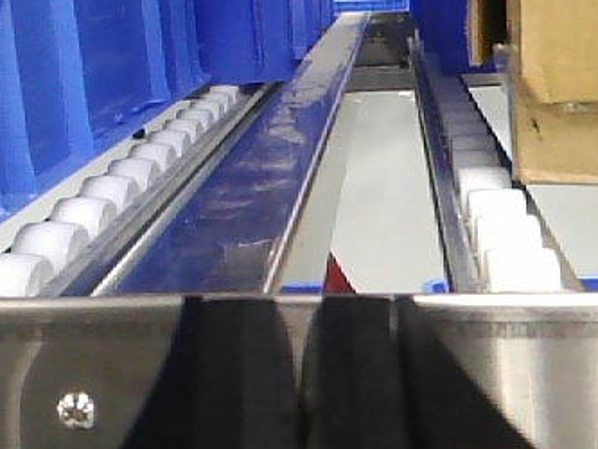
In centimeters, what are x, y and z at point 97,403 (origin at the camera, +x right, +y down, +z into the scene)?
(-4.9, 4.4, 22.7)

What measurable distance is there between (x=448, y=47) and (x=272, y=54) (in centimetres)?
13.7

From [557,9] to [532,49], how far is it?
0.018 m

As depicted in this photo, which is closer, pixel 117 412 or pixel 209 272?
pixel 117 412

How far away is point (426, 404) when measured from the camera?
0.291 ft

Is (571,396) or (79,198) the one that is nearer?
(571,396)

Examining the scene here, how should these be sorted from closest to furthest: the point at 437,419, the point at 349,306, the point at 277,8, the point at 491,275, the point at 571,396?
the point at 437,419, the point at 349,306, the point at 571,396, the point at 491,275, the point at 277,8

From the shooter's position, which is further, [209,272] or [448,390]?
[209,272]

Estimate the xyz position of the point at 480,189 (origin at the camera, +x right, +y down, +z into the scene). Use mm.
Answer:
(73, -14, 359)

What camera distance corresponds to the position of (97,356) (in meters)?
0.223

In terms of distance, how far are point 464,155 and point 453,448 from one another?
34.8cm

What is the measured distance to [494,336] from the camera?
0.695ft

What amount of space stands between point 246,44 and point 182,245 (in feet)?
1.276

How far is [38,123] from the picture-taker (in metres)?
0.361

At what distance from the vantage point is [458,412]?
0.289ft

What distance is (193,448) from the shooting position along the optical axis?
8.4 centimetres

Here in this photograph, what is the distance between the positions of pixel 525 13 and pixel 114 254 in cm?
18.1

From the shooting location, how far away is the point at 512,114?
0.363 meters

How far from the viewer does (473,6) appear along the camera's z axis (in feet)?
1.193

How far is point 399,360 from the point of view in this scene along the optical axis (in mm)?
98

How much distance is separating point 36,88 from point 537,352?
23.7 cm

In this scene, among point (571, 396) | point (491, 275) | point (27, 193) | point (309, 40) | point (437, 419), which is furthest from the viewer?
point (309, 40)

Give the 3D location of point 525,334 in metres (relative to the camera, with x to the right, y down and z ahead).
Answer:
(0.051, 0.025, 0.207)
